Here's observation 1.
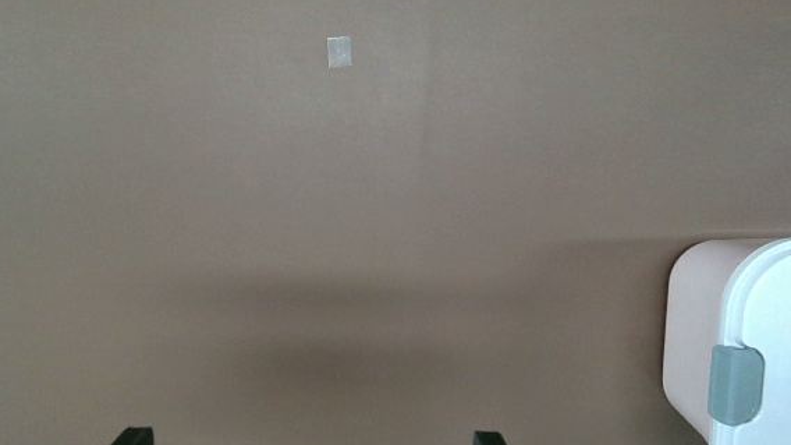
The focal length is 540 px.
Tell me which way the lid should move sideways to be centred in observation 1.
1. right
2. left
2.
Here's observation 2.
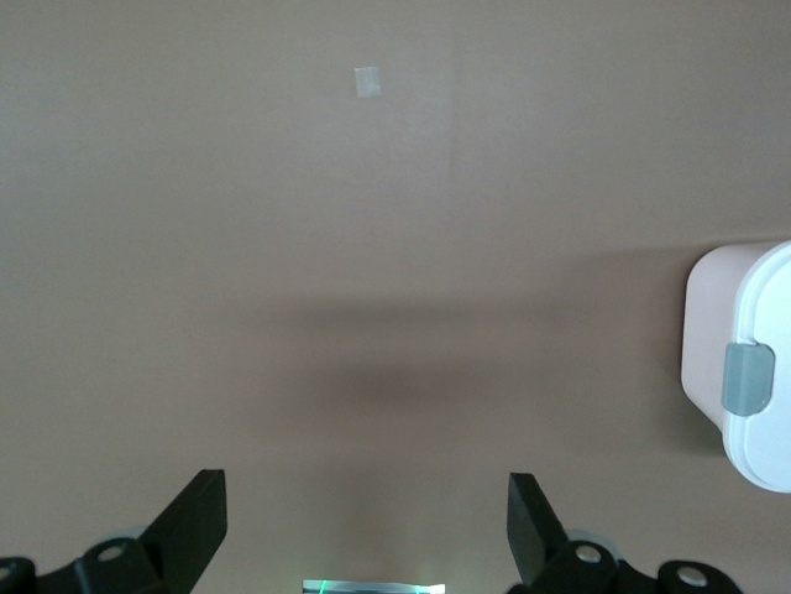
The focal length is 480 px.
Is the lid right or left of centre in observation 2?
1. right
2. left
1.
